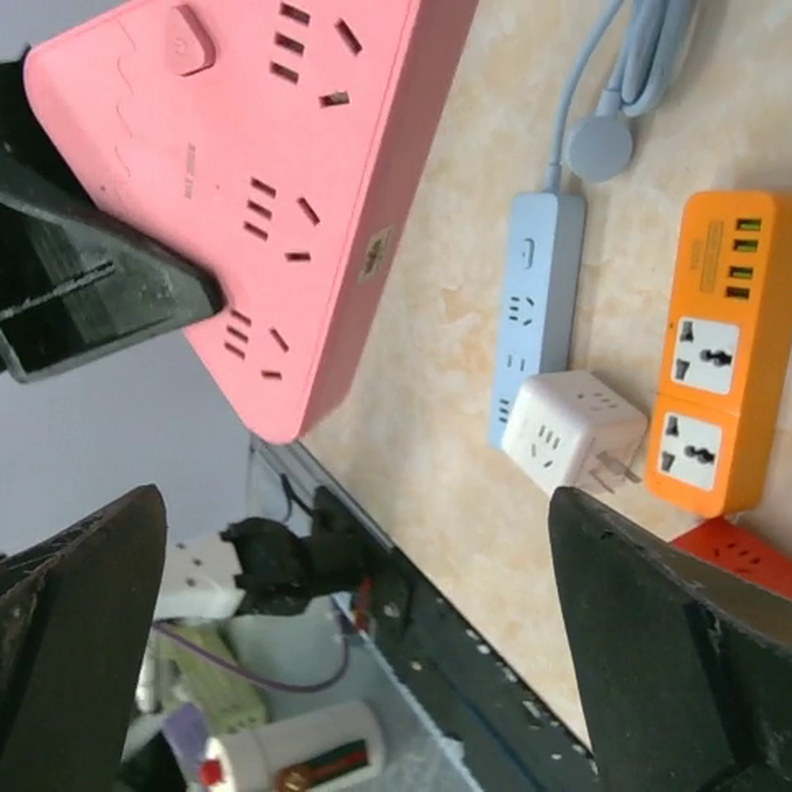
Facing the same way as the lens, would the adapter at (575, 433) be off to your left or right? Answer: Right
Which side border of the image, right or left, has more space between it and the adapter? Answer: Left
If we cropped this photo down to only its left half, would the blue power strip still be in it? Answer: No
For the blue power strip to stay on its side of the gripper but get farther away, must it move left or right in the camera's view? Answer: Right
